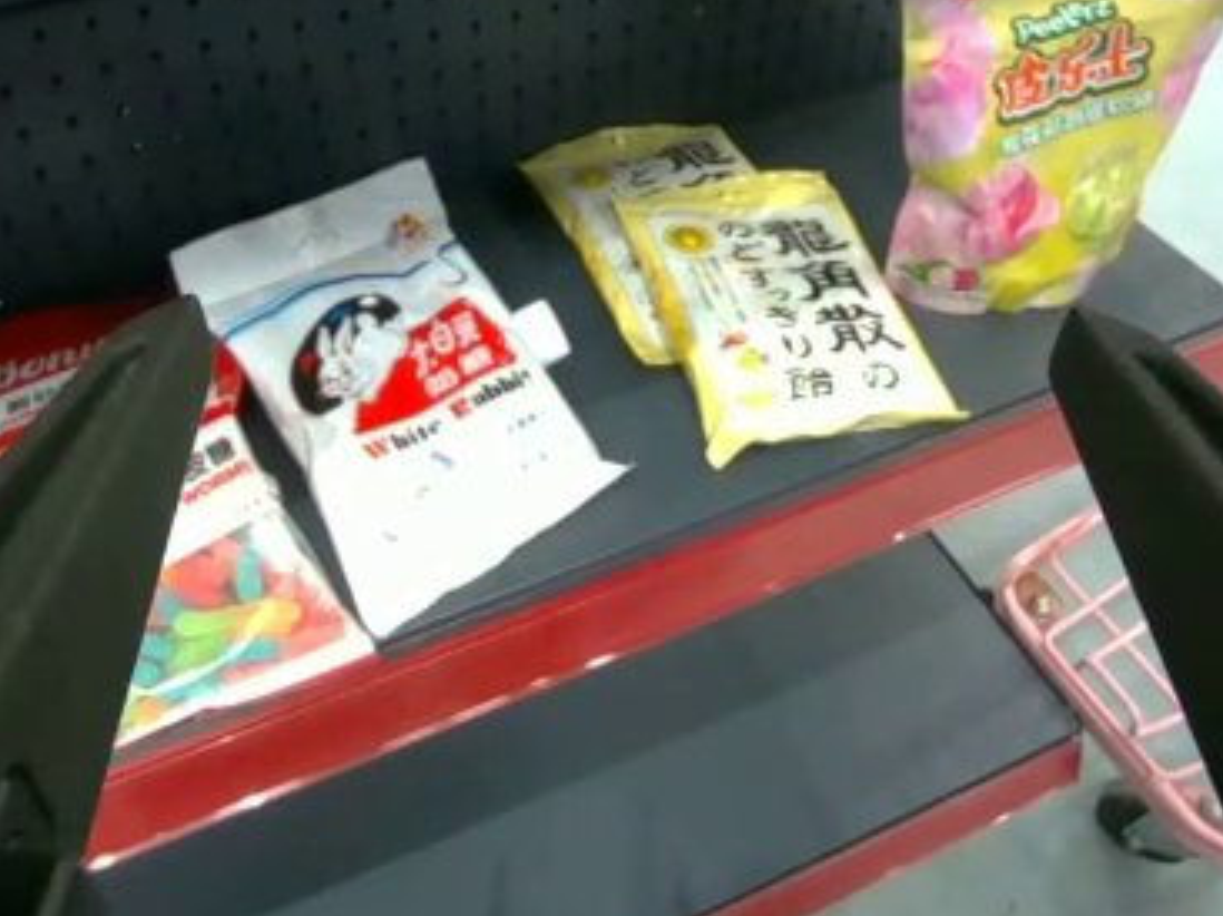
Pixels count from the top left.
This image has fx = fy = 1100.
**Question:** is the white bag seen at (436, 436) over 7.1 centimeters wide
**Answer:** yes

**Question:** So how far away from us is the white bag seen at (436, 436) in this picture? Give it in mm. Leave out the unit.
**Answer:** 482

